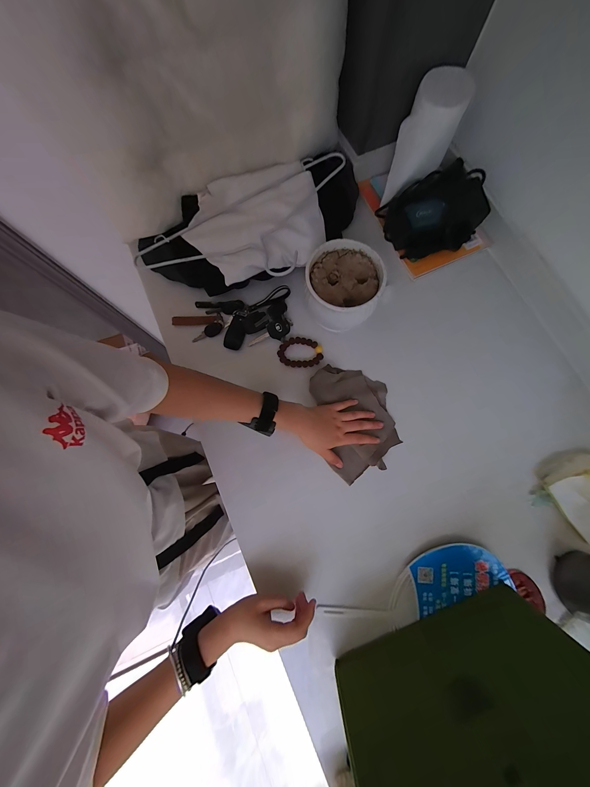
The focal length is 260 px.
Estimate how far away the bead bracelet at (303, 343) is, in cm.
50.8
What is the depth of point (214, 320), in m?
0.505
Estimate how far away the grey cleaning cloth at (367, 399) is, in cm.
47.3
